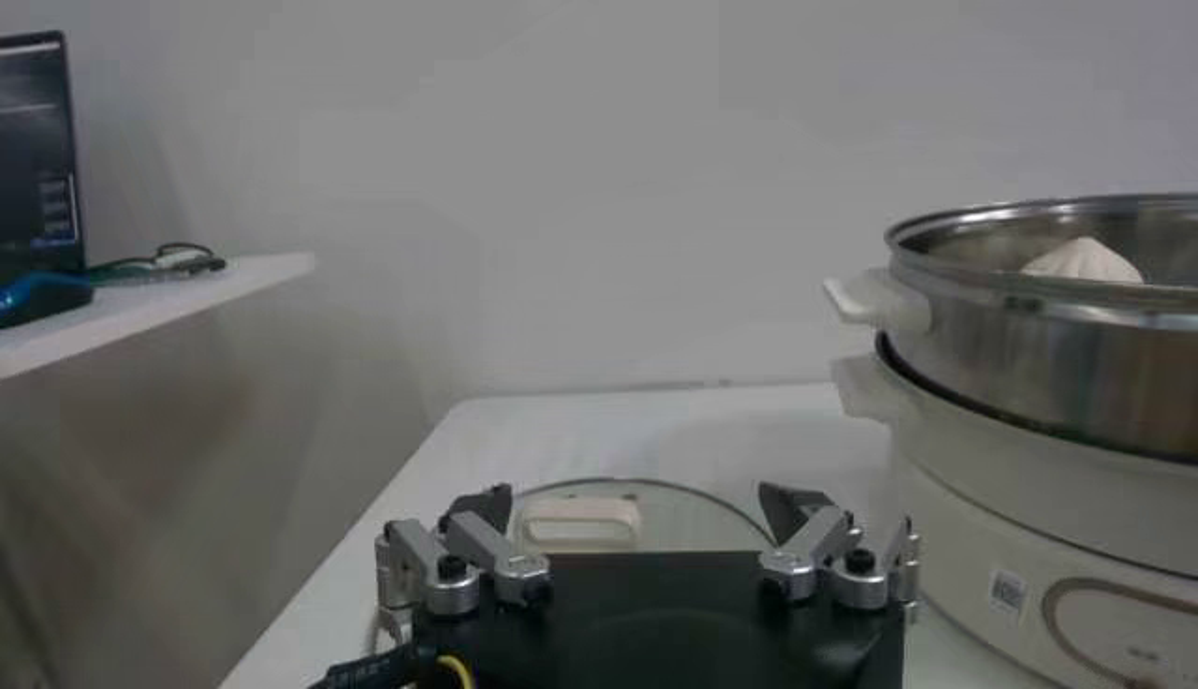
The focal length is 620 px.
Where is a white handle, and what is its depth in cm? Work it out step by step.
Position in the image: (871, 300)
Edge pixels: (825, 295), (928, 302)
Size in the image = sqrt((928 - 825)**2 + (302 - 295)**2) = 103 px
Actual size ~ 6.0 cm
Depth = focal length * actual size / size in the image = 620 * 6.0 / 103 = 36.1 cm
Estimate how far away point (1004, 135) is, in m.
0.62
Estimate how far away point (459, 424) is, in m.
0.71
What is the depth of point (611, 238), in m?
0.71
